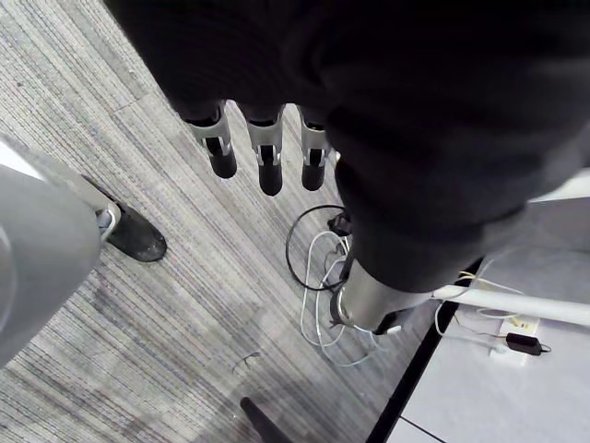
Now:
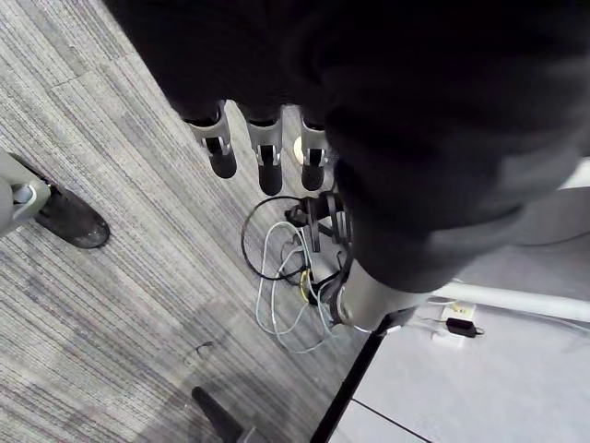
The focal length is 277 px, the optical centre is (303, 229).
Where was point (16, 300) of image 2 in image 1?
[83, 311]
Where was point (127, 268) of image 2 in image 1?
[182, 279]
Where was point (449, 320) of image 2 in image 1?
[509, 336]
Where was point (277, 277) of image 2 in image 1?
[320, 287]
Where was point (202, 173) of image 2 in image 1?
[249, 186]
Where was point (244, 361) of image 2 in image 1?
[290, 373]
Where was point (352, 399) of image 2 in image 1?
[400, 416]
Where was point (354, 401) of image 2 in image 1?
[402, 418]
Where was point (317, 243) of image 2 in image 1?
hidden
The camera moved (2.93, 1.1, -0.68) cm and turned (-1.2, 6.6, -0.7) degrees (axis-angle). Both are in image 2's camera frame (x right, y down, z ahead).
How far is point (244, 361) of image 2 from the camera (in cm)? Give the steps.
Match in image 1: (290, 373)
Lens distortion: small
Corrected for the turn = (290, 373) rotated by (1.2, -6.6, 0.7) degrees = (256, 367)
Shift in x = 256 − 244 = 12 px
Pixels from centre = 256 − 303 = -47 px
Depth = (focal length × move right − pixels from centre × move ahead) ÷ shift = (277 × 2.93 − (-47) × (-0.68)) ÷ 12 = (811.61 − 31.96) ÷ 12 = 779.65 ÷ 12 = 65.0 cm
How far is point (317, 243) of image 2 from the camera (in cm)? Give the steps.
Match in image 1: hidden, so can't triangulate
Estimated depth ≈ 71.5 cm
